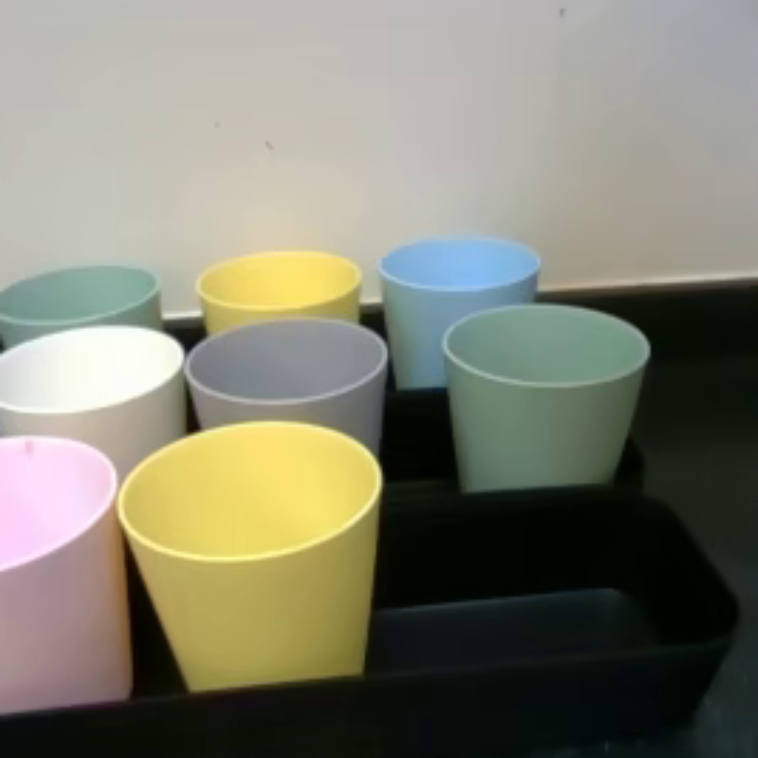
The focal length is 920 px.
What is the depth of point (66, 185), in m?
0.433
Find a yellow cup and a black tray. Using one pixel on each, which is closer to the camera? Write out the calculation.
Yellow cup: at (253, 499), depth: about 29.9 cm
Black tray: at (552, 598), depth: about 34.5 cm
Depths: 29.9 < 34.5
Closer to the camera: yellow cup
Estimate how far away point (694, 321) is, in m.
0.495
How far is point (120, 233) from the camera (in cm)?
44.7
